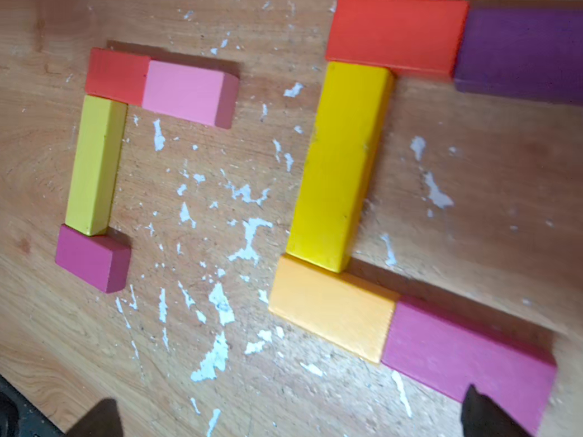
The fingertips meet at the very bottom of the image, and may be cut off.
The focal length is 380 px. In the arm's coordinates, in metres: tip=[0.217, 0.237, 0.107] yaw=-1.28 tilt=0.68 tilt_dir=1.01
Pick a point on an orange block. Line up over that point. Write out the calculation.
Orange block: at (395, 33)
Going straight down, the gripper lands at: (381, 332)
Offset right in the picture: about 0.008 m
Offset up in the picture: about 0.123 m
Picture right, in the arm's axes = (cos(yaw), sin(yaw)) = (cos(-1.28), sin(-1.28)) = (0.287, -0.958)
Picture up, in the arm's axes = (-sin(yaw), cos(yaw)) = (0.958, 0.287)
Move = offset right * picture right + offset up * picture up = 0.008 * (0.287, -0.958) + 0.123 * (0.958, 0.287) = (0.120, 0.028) m
Goal = tip + move = (0.217, 0.237) + (0.120, 0.028) = (0.337, 0.265) m
Distance to move = sqrt(0.120^2 + 0.028^2) = 0.123 m
Lined up already (within 0.02 m)? 0.123 >= 0.02, so no
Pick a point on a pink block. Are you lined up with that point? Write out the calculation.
Pink block: at (440, 347)
Going straight down, the gripper lands at: (381, 332)
Offset right in the picture: about 0.024 m
Offset up in the picture: about -0.002 m
Picture right, in the arm's axes = (cos(yaw), sin(yaw)) = (cos(-1.28), sin(-1.28)) = (0.287, -0.958)
Picture up, in the arm's axes = (-sin(yaw), cos(yaw)) = (0.958, 0.287)
Move = offset right * picture right + offset up * picture up = 0.024 * (0.287, -0.958) + (-0.002) * (0.958, 0.287) = (0.005, -0.024) m
Goal = tip + move = (0.217, 0.237) + (0.005, -0.024) = (0.222, 0.213) m
Distance to move = sqrt(0.005^2 + (-0.024)^2) = 0.025 m
Lined up (within 0.02 m)? 0.025 >= 0.02, so no
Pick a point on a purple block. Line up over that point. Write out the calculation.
Purple block: at (563, 56)
Going straight down, the gripper lands at: (381, 332)
Offset right in the picture: about 0.067 m
Offset up in the picture: about 0.103 m
Picture right, in the arm's axes = (cos(yaw), sin(yaw)) = (cos(-1.28), sin(-1.28)) = (0.287, -0.958)
Picture up, in the arm's axes = (-sin(yaw), cos(yaw)) = (0.958, 0.287)
Move = offset right * picture right + offset up * picture up = 0.067 * (0.287, -0.958) + 0.103 * (0.958, 0.287) = (0.118, -0.035) m
Goal = tip + move = (0.217, 0.237) + (0.118, -0.035) = (0.335, 0.202) m
Distance to move = sqrt(0.118^2 + (-0.035)^2) = 0.123 m
Lined up already (within 0.02 m)? 0.123 >= 0.02, so no
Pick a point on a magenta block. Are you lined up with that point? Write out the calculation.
Magenta block: at (93, 259)
Going straight down, the gripper lands at: (381, 332)
Offset right in the picture: about -0.199 m
Offset up in the picture: about 0.020 m
Picture right, in the arm's axes = (cos(yaw), sin(yaw)) = (cos(-1.28), sin(-1.28)) = (0.287, -0.958)
Picture up, in the arm's axes = (-sin(yaw), cos(yaw)) = (0.958, 0.287)
Move = offset right * picture right + offset up * picture up = -0.199 * (0.287, -0.958) + 0.020 * (0.958, 0.287) = (-0.038, 0.196) m
Goal = tip + move = (0.217, 0.237) + (-0.038, 0.196) = (0.179, 0.433) m
Distance to move = sqrt((-0.038)^2 + 0.196^2) = 0.200 m
Lined up (within 0.02 m)? 0.200 >= 0.02, so no
